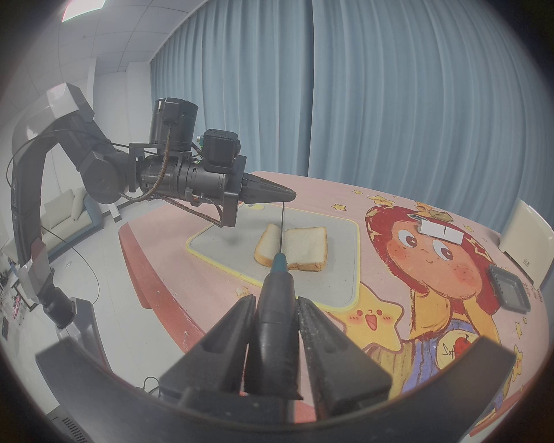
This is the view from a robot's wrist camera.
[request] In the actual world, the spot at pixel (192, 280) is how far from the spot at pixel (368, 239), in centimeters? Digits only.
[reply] 27.1
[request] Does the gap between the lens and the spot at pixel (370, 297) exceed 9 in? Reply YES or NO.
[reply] NO.
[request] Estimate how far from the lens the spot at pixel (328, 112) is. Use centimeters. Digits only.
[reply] 75.7
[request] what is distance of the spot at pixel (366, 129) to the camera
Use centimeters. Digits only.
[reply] 70.3
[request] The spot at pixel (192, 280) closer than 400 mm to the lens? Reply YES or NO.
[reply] YES.
